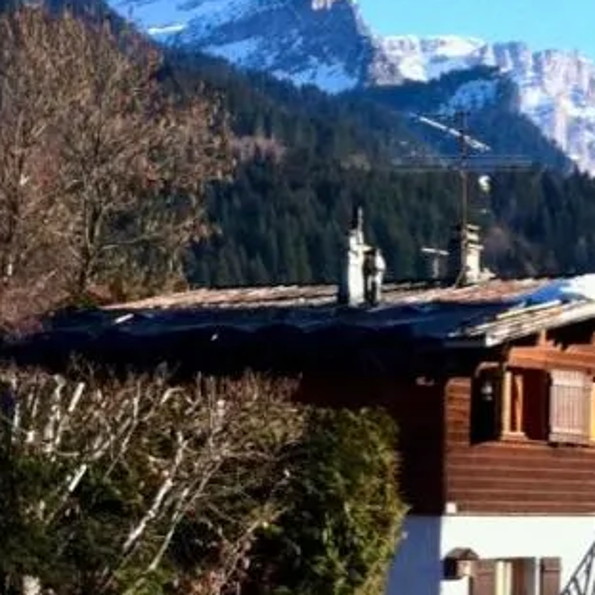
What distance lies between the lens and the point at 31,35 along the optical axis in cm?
4275

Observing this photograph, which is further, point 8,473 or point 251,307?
point 251,307

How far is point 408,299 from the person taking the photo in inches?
1078

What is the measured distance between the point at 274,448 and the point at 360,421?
1415 mm

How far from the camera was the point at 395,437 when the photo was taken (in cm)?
2292

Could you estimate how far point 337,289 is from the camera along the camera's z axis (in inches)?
1164

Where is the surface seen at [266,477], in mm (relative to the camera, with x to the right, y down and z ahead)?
(-315, 1862, 21104)

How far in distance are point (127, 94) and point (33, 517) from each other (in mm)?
25775

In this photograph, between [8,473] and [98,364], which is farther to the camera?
[98,364]

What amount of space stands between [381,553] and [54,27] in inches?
938

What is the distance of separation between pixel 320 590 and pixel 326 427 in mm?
1719

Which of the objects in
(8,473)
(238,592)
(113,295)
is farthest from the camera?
(113,295)

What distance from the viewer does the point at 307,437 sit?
21.5m

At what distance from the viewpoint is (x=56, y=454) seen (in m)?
17.9

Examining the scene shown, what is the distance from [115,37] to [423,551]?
23.2 meters

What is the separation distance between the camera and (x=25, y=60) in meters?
42.0

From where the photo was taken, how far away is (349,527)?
21578 millimetres

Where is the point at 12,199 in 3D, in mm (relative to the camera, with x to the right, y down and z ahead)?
(-5434, -1864, 38838)

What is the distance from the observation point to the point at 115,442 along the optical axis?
737 inches

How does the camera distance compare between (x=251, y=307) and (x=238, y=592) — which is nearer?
(x=238, y=592)

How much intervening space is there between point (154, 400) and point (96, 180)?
22305mm

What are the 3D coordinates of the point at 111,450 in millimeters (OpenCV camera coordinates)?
(-1696, 1398, 18682)

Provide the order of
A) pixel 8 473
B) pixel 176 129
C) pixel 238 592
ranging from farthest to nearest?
1. pixel 176 129
2. pixel 238 592
3. pixel 8 473
